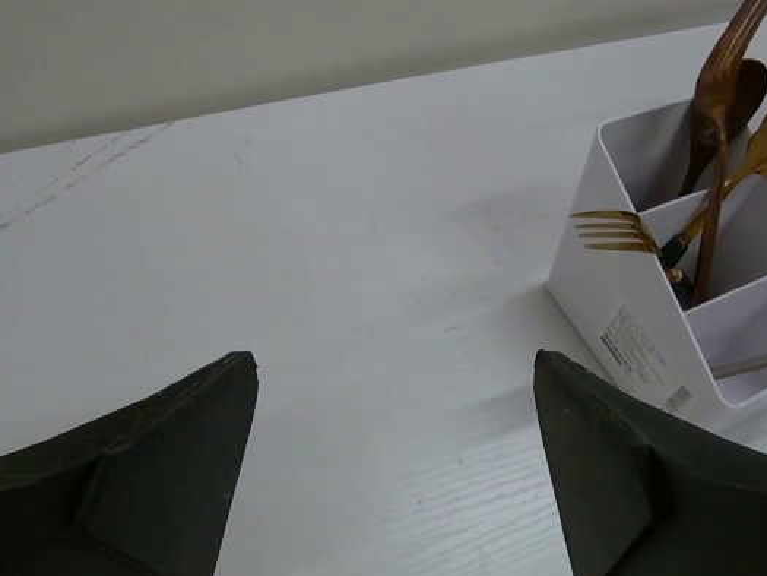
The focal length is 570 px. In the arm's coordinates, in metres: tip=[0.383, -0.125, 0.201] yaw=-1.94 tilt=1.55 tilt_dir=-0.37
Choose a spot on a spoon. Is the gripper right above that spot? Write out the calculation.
Spoon: at (751, 76)
Going straight down, the gripper lands at: (389, 553)
Error right in the image ≈ 0.187 m
Error up in the image ≈ 0.196 m
Image right, in the arm's axes = (cos(yaw), sin(yaw)) = (cos(-1.94), sin(-1.94)) = (-0.361, -0.933)
Image up, in the arm's axes = (-sin(yaw), cos(yaw)) = (0.933, -0.361)
Move = error right · image right + error up · image up = 0.187 · (-0.361, -0.933) + 0.196 · (0.933, -0.361) = (0.115, -0.245) m
Target = tip + move = (0.383, -0.125) + (0.115, -0.245) = (0.498, -0.370) m
Distance to move = √(0.115² + (-0.245)²) = 0.271 m
Lined up (within 0.02 m)? 0.271 ≥ 0.02, so no
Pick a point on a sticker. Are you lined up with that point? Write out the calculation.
Sticker: at (653, 380)
Going straight down, the gripper lands at: (389, 553)
Error right in the image ≈ 0.147 m
Error up in the image ≈ 0.080 m
Image right, in the arm's axes = (cos(yaw), sin(yaw)) = (cos(-1.94), sin(-1.94)) = (-0.361, -0.933)
Image up, in the arm's axes = (-sin(yaw), cos(yaw)) = (0.933, -0.361)
Move = error right · image right + error up · image up = 0.147 · (-0.361, -0.933) + 0.080 · (0.933, -0.361) = (0.022, -0.166) m
Target = tip + move = (0.383, -0.125) + (0.022, -0.166) = (0.405, -0.291) m
Distance to move = √(0.022² + (-0.166)²) = 0.167 m
Lined up (within 0.02 m)? 0.167 ≥ 0.02, so no
